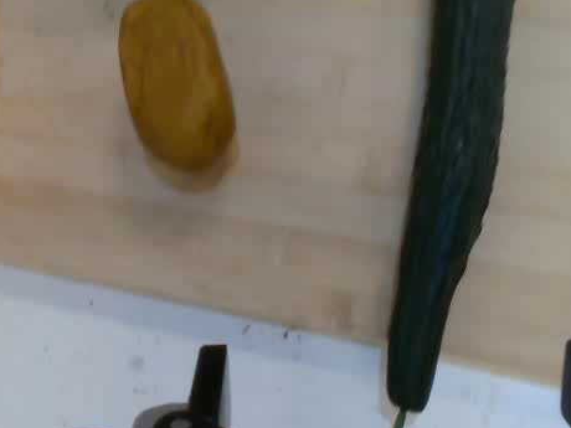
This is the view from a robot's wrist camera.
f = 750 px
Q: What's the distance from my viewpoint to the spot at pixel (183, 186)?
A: 16.4 in
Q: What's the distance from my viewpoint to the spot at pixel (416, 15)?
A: 16.1 in
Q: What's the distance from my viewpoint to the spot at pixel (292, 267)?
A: 15.4 in
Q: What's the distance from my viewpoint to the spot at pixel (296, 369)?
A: 14.8 in
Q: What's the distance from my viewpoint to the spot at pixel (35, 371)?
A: 15.9 in
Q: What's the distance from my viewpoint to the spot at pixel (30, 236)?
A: 16.9 in
